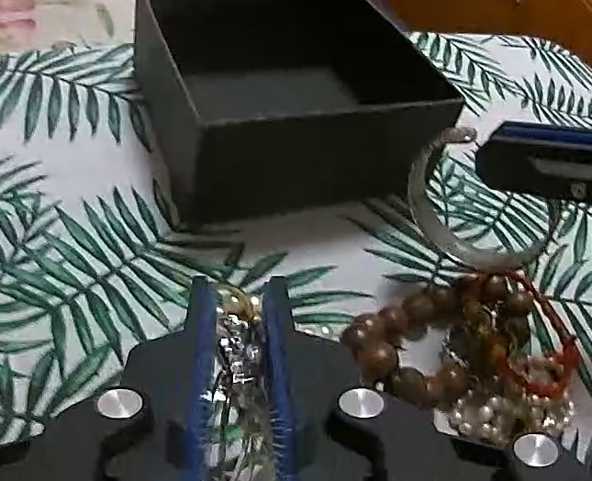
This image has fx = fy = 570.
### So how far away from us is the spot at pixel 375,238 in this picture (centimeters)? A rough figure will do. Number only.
26

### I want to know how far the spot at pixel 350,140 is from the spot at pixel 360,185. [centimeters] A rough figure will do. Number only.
3

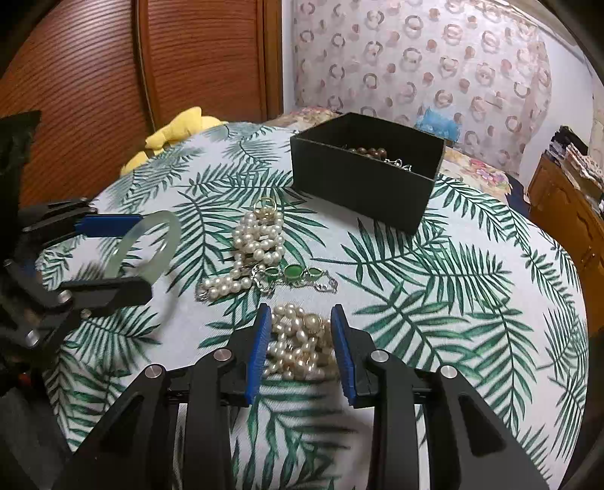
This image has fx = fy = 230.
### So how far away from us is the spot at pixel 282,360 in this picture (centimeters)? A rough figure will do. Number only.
12

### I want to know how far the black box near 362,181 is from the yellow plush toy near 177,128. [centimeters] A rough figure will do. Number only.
66

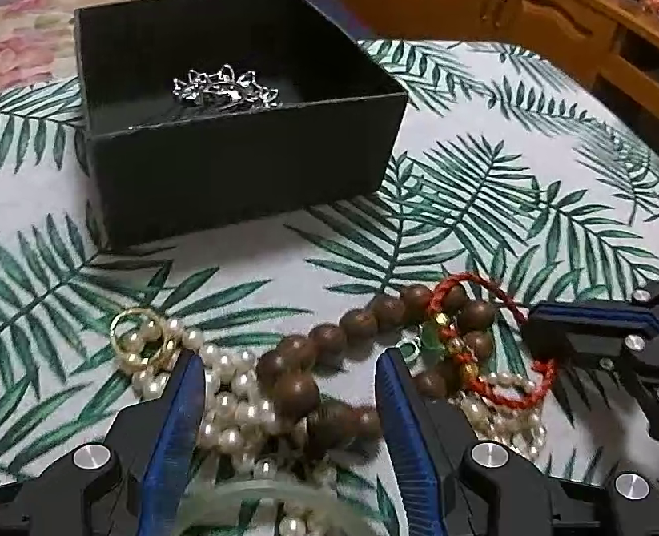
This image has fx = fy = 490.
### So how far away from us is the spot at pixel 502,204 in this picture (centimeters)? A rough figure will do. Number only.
25

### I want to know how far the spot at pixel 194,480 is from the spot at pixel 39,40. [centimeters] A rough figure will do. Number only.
109

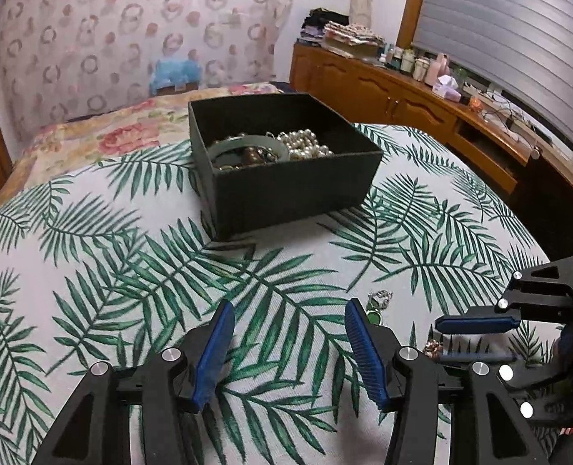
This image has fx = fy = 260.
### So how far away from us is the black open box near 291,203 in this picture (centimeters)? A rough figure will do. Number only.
18

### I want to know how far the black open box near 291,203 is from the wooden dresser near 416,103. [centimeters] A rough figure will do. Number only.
132

